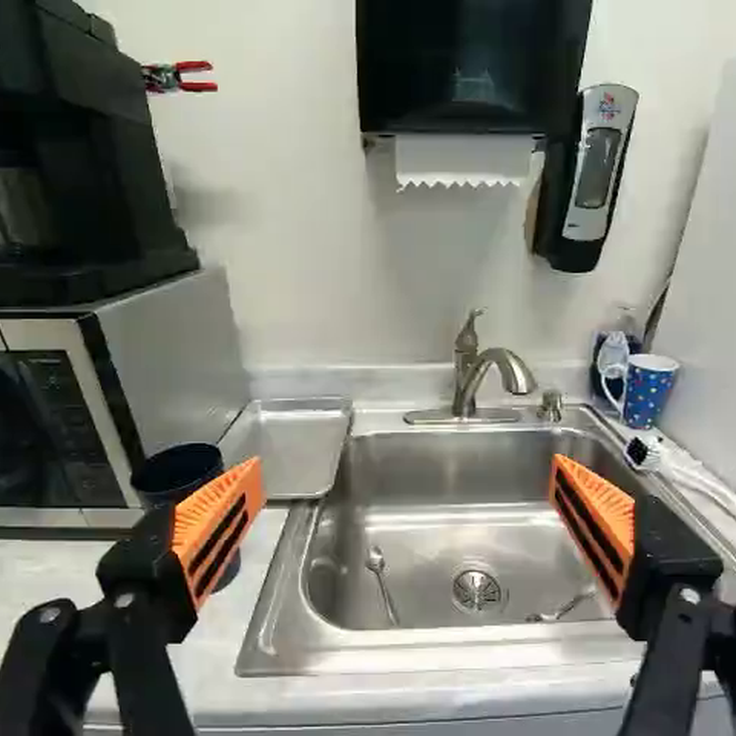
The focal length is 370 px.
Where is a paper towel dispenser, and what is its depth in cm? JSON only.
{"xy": [445, 65], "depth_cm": 46.1}
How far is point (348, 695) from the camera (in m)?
0.349
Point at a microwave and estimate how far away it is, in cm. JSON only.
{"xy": [32, 410], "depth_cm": 41.4}
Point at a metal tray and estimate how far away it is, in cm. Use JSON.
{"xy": [295, 436], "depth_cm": 75.3}
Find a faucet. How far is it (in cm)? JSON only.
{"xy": [473, 364], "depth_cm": 70.7}
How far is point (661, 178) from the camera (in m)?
0.715
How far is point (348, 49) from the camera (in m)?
0.621
